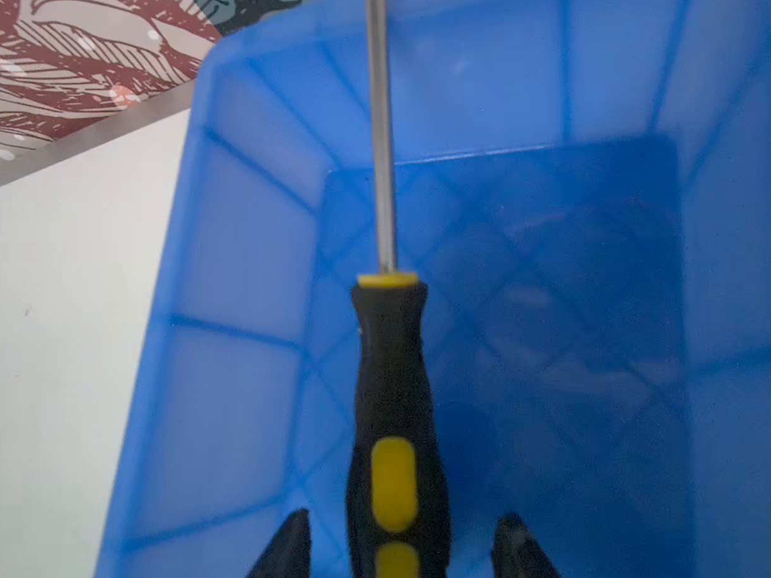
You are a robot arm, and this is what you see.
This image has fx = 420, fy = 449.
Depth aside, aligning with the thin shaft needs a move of 5 mm left and 98 mm up.
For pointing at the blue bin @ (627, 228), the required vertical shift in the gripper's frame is up.
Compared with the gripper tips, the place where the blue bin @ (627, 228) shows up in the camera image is higher.
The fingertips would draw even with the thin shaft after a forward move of 51 mm.
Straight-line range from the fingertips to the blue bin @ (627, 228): 97 mm.
